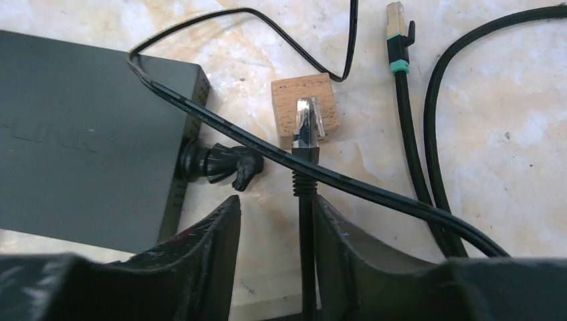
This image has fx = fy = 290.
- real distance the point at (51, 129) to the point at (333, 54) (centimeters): 16.1
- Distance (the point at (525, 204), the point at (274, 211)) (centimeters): 14.7
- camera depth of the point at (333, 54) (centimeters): 18.0
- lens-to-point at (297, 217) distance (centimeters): 16.4
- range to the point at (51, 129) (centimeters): 14.5
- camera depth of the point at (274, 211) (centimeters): 16.5
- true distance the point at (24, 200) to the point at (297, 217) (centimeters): 13.8
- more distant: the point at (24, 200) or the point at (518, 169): point at (518, 169)
